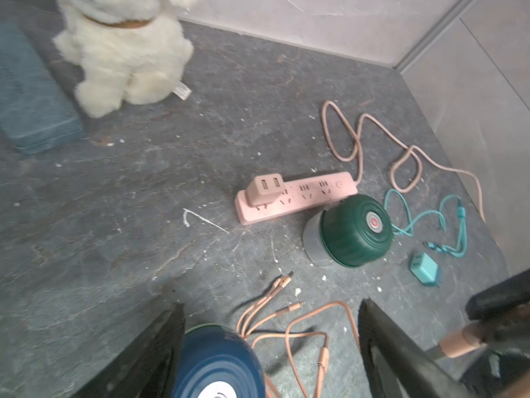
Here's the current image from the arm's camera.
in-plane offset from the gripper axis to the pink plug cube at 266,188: 0.6 centimeters left; 3.8 centimeters down
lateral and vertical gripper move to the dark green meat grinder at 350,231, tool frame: 9.6 centimeters right; 7.4 centimeters down
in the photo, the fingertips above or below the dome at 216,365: above
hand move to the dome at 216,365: 4.0 centimeters left; 9.1 centimeters down; 2.8 centimeters forward
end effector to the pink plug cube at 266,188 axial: 19.3 centimeters
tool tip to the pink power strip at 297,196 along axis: 25.0 centimeters
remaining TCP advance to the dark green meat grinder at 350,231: 15.6 centimeters
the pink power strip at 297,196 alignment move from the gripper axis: 4.2 centimeters right; 8.0 centimeters down
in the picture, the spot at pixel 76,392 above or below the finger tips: below
